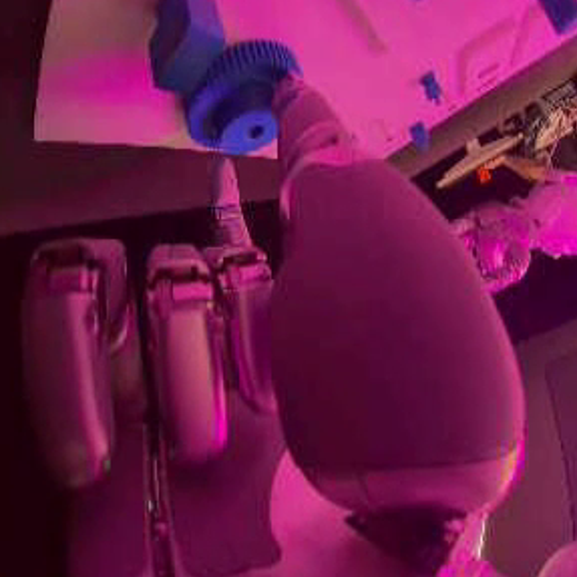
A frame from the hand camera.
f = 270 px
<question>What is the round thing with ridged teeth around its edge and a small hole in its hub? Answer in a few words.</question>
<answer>A blue gear</answer>
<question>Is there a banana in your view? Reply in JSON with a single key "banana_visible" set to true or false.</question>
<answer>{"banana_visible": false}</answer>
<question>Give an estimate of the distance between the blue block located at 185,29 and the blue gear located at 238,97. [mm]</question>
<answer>49 millimeters</answer>
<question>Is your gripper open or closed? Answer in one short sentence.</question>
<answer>My hand is partly closed, with the fingers curled and the thumb and index fingertips near each other.</answer>
